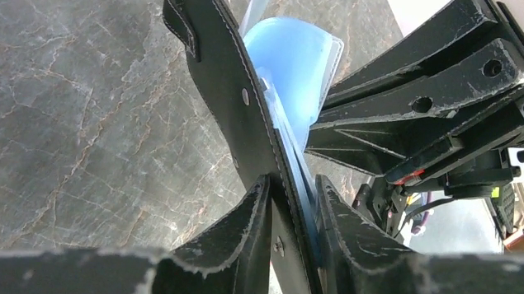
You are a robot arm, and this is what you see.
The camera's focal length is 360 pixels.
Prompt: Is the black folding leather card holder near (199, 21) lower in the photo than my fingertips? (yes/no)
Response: No.

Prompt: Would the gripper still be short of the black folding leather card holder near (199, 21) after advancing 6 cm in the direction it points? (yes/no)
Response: No.

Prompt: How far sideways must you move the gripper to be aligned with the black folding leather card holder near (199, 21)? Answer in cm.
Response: Left: 3.6 cm.

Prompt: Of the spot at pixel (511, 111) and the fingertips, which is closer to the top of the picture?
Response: The spot at pixel (511, 111).

